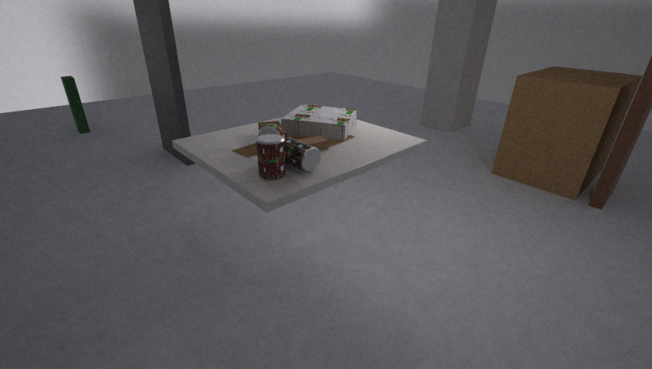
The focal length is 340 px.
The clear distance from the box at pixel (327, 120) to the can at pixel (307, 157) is 20.5 centimetres.
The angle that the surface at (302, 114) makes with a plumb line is 90°.
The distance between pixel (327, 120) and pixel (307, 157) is 34.1 centimetres.
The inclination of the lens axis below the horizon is 27°.
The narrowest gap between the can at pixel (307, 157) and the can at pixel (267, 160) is 2.2 centimetres.
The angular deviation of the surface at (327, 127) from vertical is 0°.
